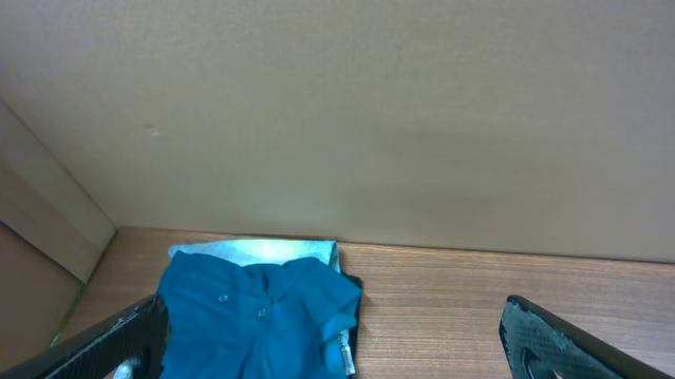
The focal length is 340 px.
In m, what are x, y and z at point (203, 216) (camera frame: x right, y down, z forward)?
(-0.226, 0.046, 0.578)

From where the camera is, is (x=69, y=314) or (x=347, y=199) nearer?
(x=347, y=199)

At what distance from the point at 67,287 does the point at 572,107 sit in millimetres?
734

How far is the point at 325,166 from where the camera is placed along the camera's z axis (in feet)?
1.438

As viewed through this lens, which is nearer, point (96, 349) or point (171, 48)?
point (96, 349)

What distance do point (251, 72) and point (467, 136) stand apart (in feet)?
0.778

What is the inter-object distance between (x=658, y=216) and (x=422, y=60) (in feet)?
1.382

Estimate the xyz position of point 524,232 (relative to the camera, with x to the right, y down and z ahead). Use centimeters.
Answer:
(28.6, 6.6, 52.1)

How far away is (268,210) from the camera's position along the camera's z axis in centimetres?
53.7

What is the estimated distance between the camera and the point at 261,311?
43.4 cm

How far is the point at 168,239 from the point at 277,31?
0.466m

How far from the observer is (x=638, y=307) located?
51.1cm

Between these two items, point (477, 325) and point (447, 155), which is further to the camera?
point (477, 325)

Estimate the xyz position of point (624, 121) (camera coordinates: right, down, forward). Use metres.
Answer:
(0.287, -0.068, 0.339)

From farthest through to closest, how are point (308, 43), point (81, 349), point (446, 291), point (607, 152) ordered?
point (446, 291) → point (607, 152) → point (308, 43) → point (81, 349)

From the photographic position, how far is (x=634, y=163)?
38.4cm

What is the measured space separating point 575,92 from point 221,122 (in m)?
0.367

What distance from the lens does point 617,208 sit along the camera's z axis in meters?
0.454

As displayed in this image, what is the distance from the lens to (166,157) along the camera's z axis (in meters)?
0.461

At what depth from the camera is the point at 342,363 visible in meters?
0.431

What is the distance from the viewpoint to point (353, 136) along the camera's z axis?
392 millimetres

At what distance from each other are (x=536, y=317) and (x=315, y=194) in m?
0.422

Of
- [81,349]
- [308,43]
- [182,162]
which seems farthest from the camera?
[182,162]
